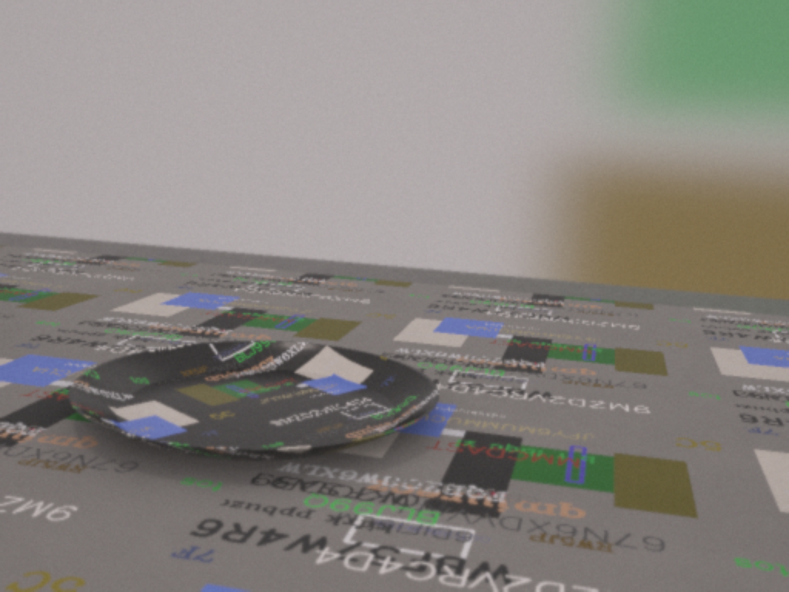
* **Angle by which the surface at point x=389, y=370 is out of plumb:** 58 deg
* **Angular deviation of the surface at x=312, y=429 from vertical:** 90 deg
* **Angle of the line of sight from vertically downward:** 79 deg
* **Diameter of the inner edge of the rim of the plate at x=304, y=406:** 5.7 inches
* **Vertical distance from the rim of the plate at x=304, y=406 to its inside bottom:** 0.4 inches
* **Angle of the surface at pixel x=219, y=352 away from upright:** 58 deg
